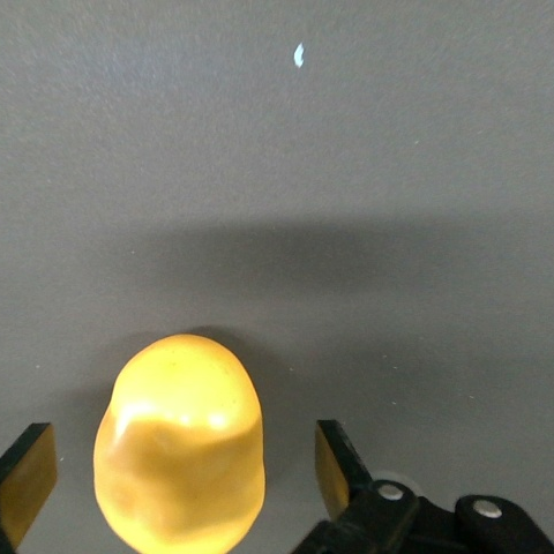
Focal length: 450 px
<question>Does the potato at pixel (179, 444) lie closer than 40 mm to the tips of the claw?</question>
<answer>yes</answer>
